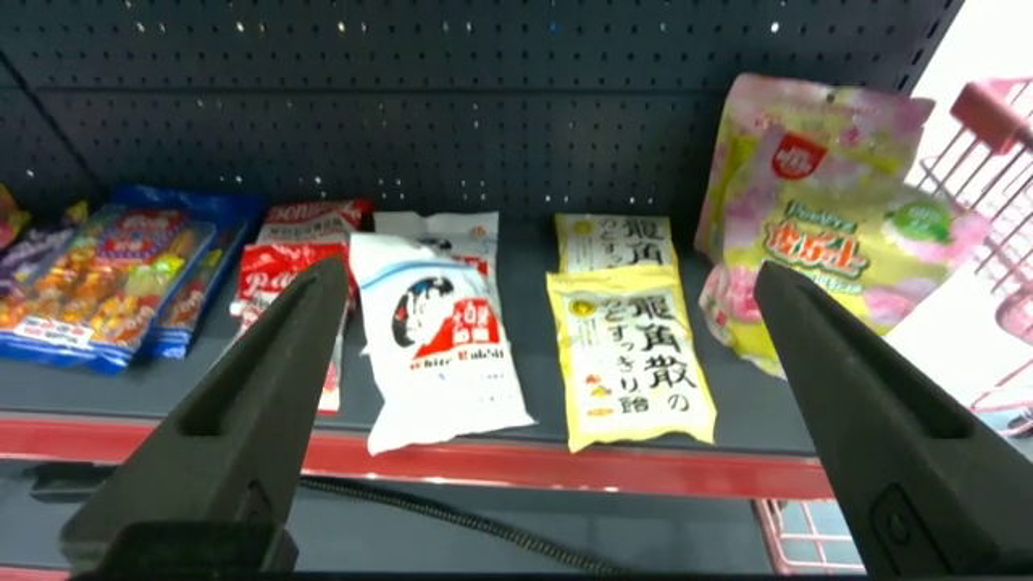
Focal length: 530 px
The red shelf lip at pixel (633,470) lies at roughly 374 millimetres from the camera.
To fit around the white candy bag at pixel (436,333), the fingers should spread 104 millimetres.
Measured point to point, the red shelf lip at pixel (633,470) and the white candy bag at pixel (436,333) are 172 millimetres apart.
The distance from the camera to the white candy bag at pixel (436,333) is 394 millimetres.
